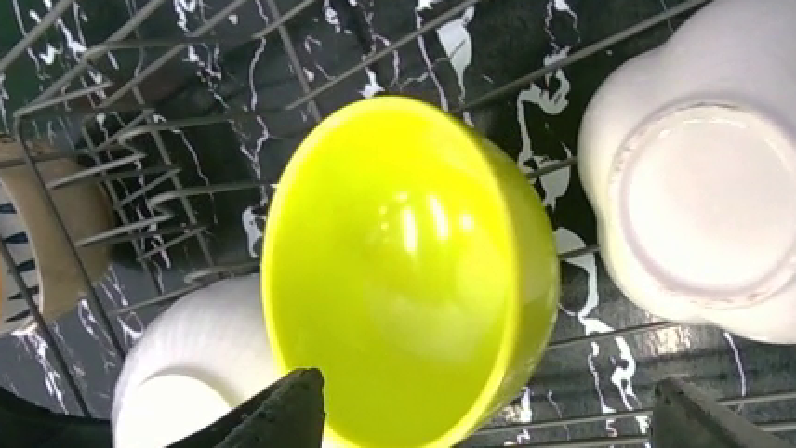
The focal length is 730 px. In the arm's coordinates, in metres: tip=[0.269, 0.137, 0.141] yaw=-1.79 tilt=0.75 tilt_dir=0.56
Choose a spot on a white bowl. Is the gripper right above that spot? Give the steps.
White bowl: pixel (739, 168)
Going straight down, the gripper lands at: (690, 239)
Gap right in the picture ≈ 0.031 m
Gap up in the picture ≈ 0.038 m
Picture right, in the arm's axes = (cos(yaw), sin(yaw)) = (cos(-1.79), sin(-1.79)) = (-0.217, -0.976)
Picture up, in the arm's axes = (-sin(yaw), cos(yaw)) = (0.976, -0.217)
Move = gap right × picture right + gap up × picture up = 0.031 × (-0.217, -0.976) + 0.038 × (0.976, -0.217) = (0.030, -0.039) m
Goal = tip + move = (0.269, 0.137) + (0.030, -0.039) = (0.299, 0.098) m
Distance to move = √(0.030² + (-0.039)²) = 0.049 m
Lined up (within 0.02 m)? 0.049 ≥ 0.02, so no
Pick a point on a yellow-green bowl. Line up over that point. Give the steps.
Yellow-green bowl: pixel (413, 268)
Going straight down, the gripper lands at: (690, 239)
Gap right in the picture ≈ -0.079 m
Gap up in the picture ≈ -0.009 m
Picture right, in the arm's axes = (cos(yaw), sin(yaw)) = (cos(-1.79), sin(-1.79)) = (-0.217, -0.976)
Picture up, in the arm's axes = (-sin(yaw), cos(yaw)) = (0.976, -0.217)
Move = gap right × picture right + gap up × picture up = -0.079 × (-0.217, -0.976) + (-0.009) × (0.976, -0.217) = (0.008, 0.079) m
Goal = tip + move = (0.269, 0.137) + (0.008, 0.079) = (0.277, 0.216) m
Distance to move = √(0.008² + 0.079²) = 0.079 m
Already lined up (within 0.02 m)? 0.079 ≥ 0.02, so no
